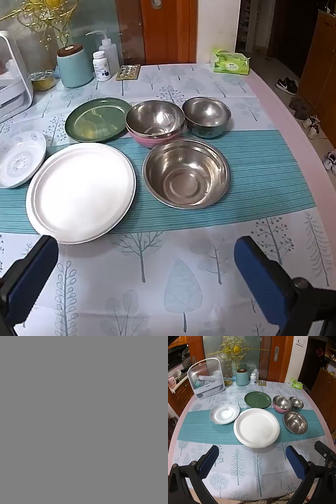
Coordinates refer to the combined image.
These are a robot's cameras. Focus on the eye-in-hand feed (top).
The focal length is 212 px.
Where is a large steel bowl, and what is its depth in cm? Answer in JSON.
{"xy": [187, 173], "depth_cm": 40.2}
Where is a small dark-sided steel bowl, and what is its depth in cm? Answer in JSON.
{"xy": [207, 116], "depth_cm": 45.6}
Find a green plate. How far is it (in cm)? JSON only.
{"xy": [97, 119], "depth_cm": 51.7}
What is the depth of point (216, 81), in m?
0.609
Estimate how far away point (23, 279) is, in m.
0.071
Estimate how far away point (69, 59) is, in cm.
56.1
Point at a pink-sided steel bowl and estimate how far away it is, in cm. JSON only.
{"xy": [155, 123], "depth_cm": 44.7}
